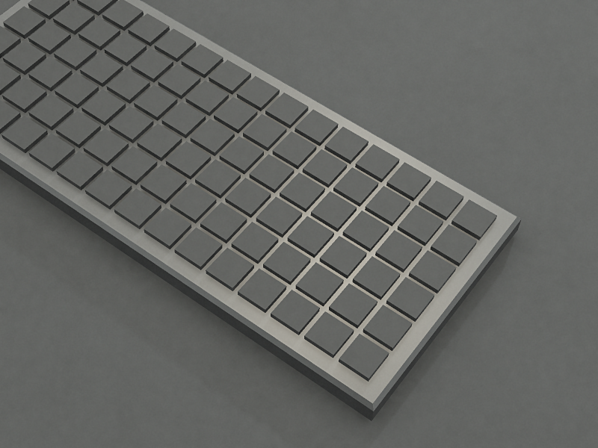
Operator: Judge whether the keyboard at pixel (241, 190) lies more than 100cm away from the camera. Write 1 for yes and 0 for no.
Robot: 0
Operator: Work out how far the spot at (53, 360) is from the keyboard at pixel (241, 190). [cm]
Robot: 12.1cm.
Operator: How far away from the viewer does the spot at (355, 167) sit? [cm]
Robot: 53.7cm.
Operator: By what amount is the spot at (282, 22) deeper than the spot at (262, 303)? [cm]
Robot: 12.9cm.
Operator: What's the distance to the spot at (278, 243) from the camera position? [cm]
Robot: 50.8cm.
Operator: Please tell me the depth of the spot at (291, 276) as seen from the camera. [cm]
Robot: 49.4cm.
